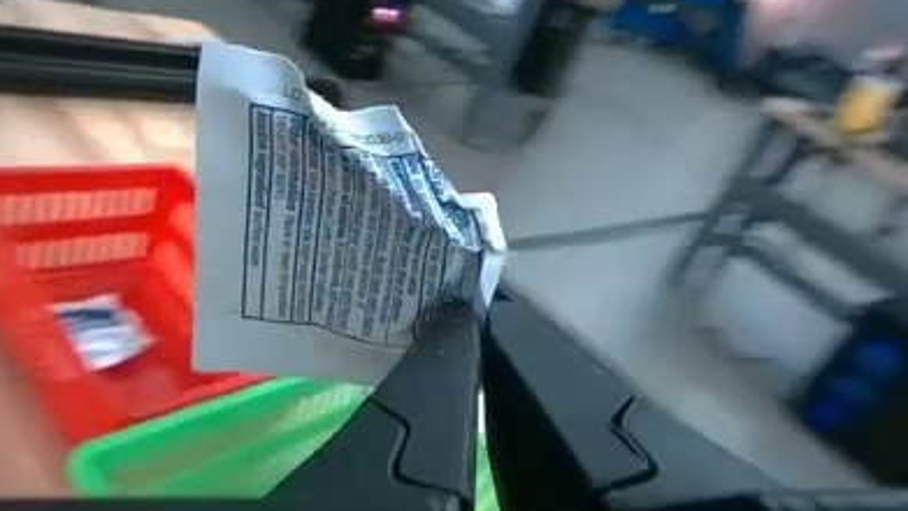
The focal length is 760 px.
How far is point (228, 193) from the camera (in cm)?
10.6
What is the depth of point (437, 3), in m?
3.523
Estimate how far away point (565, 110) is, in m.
4.792
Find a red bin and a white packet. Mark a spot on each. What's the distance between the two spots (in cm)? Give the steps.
Red bin: at (82, 228), depth ≈ 37.3 cm
White packet: at (344, 240), depth ≈ 10.8 cm
Gap across the image ≈ 15.8 cm
Depth gap = 37.3 - 10.8 = 26.5 cm
Straight-line distance = √(gap across the image² + depth gap²) = √(15.8² + 26.5²) = 30.9 cm
